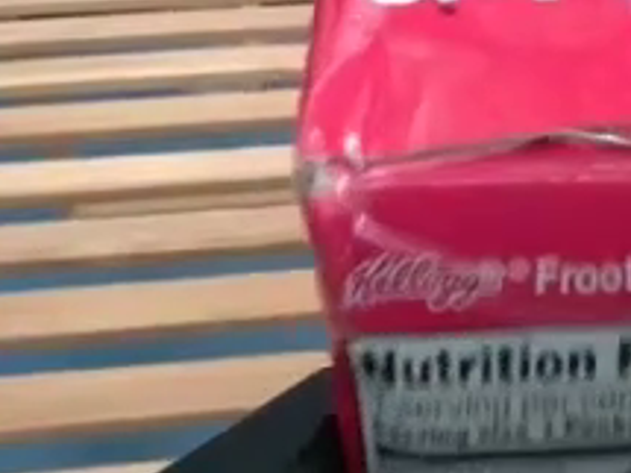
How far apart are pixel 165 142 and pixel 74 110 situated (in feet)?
0.10

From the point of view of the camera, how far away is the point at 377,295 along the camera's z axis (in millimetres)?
79

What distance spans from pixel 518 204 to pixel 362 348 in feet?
0.07

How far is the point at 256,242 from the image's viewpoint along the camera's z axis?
26.5cm

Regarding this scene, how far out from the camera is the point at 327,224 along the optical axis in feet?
0.25

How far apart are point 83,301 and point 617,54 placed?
0.638ft

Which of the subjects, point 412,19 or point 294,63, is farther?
point 294,63

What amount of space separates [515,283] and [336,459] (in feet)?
0.10

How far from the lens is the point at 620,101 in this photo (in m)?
0.07

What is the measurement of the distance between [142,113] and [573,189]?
0.837 feet

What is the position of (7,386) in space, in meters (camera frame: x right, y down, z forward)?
(-0.069, 0.034, 0.234)

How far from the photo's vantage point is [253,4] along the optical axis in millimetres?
379

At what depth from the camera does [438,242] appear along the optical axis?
7.5 cm

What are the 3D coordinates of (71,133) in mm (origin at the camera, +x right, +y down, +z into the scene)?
(-72, -31, 309)

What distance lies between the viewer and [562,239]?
2.89 inches

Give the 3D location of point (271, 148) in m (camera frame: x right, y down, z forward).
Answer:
(-0.012, -0.027, 0.296)

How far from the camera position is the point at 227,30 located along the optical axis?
0.35 m

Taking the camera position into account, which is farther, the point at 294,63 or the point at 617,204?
the point at 294,63

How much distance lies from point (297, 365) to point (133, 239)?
65 millimetres

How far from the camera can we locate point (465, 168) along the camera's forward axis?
2.82 inches
